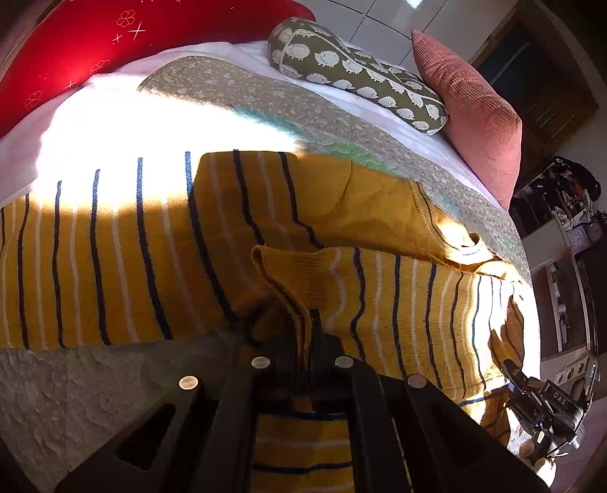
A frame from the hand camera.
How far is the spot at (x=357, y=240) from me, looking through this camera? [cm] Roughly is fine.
19 cm
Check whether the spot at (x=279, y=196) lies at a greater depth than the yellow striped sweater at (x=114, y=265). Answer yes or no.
yes
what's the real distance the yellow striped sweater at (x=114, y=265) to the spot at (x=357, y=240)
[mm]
182 mm
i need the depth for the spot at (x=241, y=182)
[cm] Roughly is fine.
17 cm
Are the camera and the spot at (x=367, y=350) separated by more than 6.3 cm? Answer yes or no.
yes
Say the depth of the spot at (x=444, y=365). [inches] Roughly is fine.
6 in
